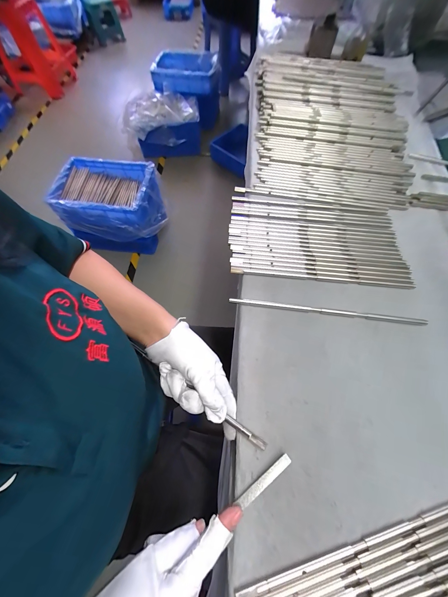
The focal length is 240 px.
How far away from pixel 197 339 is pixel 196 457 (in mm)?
220

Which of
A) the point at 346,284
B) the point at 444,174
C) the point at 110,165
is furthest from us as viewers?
the point at 110,165

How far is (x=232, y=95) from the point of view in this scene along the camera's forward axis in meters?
1.769

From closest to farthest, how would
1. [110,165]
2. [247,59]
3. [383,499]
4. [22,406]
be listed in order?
[22,406], [383,499], [110,165], [247,59]

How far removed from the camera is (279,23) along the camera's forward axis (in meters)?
0.612

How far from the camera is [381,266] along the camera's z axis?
344mm

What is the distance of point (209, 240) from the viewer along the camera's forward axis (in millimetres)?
1711

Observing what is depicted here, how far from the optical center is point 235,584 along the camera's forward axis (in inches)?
8.03

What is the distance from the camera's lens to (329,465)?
0.244 m

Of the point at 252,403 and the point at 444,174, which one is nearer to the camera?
the point at 252,403

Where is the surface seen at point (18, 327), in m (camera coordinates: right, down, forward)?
(-0.134, 0.019, 0.155)

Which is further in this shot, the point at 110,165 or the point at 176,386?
the point at 110,165

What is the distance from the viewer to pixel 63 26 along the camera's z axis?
5.474 ft

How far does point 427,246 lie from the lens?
0.361 metres

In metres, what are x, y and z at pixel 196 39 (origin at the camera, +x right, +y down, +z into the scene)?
(-0.210, -2.001, 1.832)

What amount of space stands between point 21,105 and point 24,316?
2.297 metres

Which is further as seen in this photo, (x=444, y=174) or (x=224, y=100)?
(x=224, y=100)

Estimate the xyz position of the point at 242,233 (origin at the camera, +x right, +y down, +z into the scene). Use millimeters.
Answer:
(29, -101, 370)

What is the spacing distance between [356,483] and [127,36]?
2846mm

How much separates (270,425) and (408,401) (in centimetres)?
16.3

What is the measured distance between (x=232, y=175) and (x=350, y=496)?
5.025ft

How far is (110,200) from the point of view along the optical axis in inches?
42.63

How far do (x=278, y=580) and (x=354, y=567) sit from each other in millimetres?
67
